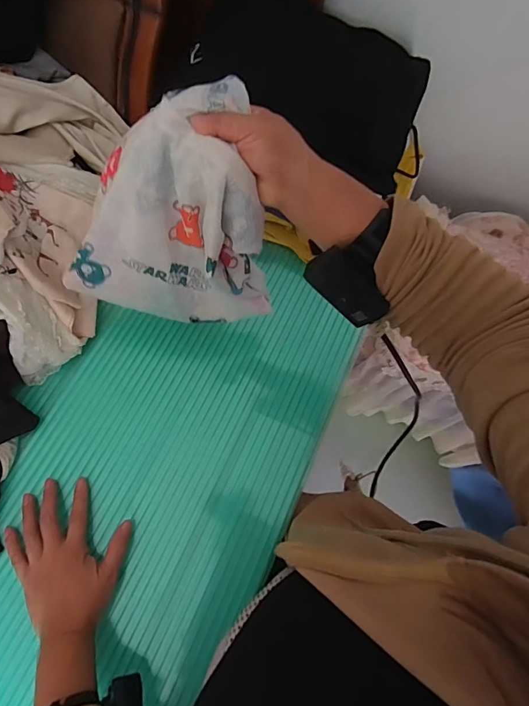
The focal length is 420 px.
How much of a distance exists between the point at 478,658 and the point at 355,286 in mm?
235

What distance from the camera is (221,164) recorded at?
32.6cm

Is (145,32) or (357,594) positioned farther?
(145,32)

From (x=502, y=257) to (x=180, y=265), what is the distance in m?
0.526

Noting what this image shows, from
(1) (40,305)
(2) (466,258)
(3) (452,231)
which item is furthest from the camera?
(3) (452,231)

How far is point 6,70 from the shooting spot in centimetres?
57.9

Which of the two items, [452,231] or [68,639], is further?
[452,231]

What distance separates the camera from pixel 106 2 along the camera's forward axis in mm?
571

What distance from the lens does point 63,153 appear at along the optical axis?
1.855 ft

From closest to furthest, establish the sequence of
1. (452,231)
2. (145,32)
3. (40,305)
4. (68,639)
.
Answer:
1. (68,639)
2. (40,305)
3. (145,32)
4. (452,231)

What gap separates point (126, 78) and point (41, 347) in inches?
17.76

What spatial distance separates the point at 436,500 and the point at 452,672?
79.5 cm

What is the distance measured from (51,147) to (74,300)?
0.764 ft

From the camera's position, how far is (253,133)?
325 mm

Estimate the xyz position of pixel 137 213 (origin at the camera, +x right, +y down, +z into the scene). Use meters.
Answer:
(-0.127, -0.141, 0.396)

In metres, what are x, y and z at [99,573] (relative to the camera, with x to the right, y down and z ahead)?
(-0.180, 0.232, 0.468)

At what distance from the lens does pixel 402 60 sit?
595mm

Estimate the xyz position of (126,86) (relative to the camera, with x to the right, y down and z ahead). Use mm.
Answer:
(-225, -436, 624)

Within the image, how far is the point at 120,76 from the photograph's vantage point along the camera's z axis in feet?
2.015

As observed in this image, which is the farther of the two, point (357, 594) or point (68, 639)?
point (68, 639)

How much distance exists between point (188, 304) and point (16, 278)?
213 millimetres

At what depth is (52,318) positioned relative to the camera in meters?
0.522

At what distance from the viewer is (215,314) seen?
20.53 inches
